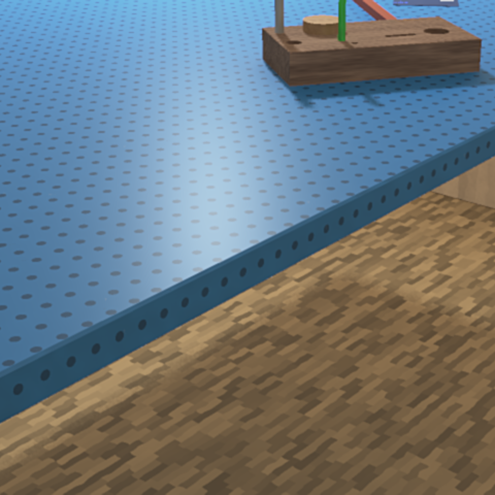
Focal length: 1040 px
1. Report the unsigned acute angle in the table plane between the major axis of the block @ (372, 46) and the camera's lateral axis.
13 deg
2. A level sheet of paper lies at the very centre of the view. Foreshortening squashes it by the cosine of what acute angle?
65 deg
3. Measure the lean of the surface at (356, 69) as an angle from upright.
0 deg
